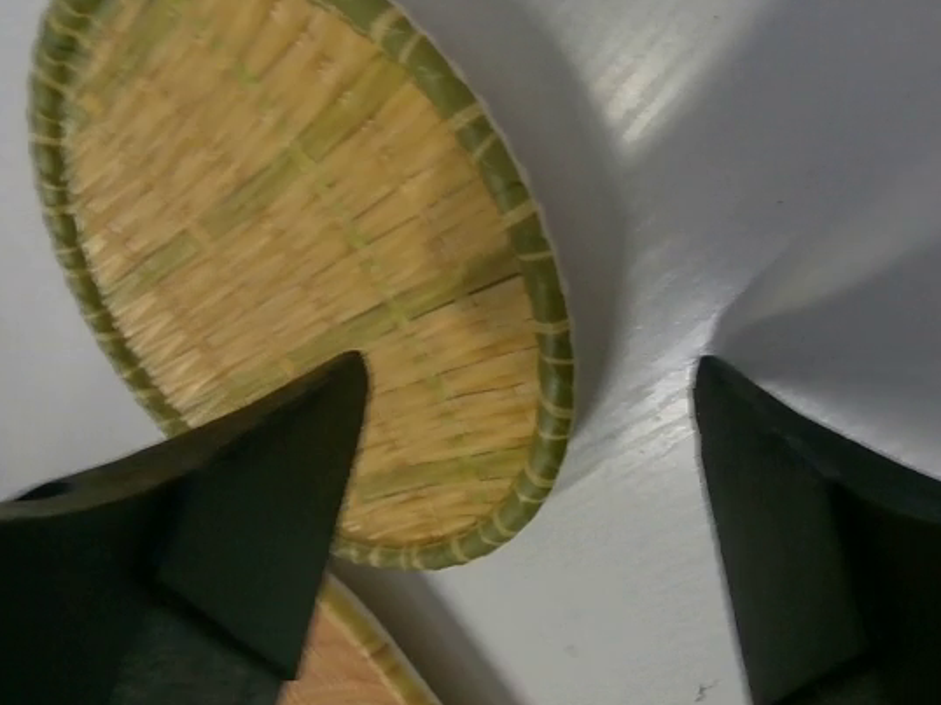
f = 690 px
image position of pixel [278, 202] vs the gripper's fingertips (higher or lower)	higher
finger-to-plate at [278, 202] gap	3.1 inches
